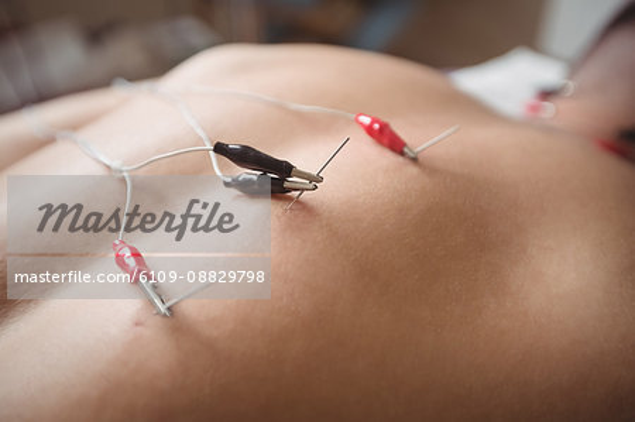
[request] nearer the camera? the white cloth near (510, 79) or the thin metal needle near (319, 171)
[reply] The thin metal needle sits closer.
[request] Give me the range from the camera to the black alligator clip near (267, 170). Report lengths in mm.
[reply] Looks like 229 mm.
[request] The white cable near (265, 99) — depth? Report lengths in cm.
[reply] That's 28.7 cm.
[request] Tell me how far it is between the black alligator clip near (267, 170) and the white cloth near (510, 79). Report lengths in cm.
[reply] My estimate is 34.4 cm.
